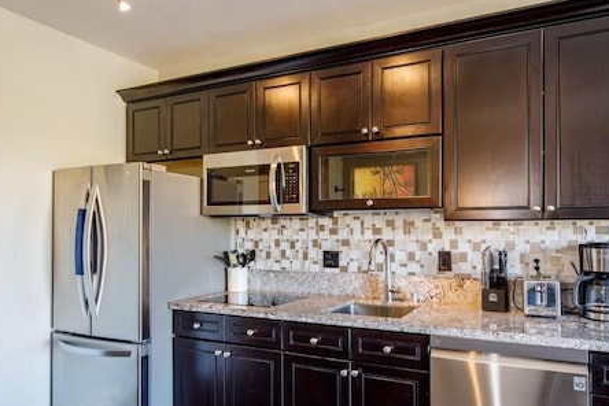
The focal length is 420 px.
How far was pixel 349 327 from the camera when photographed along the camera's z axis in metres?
2.12

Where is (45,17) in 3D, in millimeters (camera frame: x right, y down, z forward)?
(-1630, -1167, 2904)

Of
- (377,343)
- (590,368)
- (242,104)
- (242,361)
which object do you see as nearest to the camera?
(590,368)

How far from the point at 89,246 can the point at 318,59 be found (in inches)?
70.8

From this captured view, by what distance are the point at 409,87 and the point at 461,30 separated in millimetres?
374

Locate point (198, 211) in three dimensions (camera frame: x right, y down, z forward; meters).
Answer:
(-0.72, 0.07, 2.96)

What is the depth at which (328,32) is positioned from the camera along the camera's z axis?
9.87 ft

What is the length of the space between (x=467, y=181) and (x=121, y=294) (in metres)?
2.09

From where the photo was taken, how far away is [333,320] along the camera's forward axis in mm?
2154

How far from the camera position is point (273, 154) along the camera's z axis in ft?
8.90

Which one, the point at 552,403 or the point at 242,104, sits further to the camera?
the point at 242,104

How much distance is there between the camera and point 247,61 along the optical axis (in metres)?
3.36

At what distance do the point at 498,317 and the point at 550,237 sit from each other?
1.92 feet

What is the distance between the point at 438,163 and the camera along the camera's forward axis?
2.26 metres

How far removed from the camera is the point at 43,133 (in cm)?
294

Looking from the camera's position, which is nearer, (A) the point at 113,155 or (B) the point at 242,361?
(B) the point at 242,361

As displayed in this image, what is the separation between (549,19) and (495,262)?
1.25 metres

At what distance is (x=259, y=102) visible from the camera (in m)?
2.83

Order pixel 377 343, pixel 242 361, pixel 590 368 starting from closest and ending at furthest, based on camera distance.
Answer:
pixel 590 368 → pixel 377 343 → pixel 242 361

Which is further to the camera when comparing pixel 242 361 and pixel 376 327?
pixel 242 361

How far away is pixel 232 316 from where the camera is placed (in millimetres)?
2481

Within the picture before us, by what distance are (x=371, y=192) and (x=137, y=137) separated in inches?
77.1

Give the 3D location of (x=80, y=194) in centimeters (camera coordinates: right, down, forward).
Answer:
(-140, -5, 277)
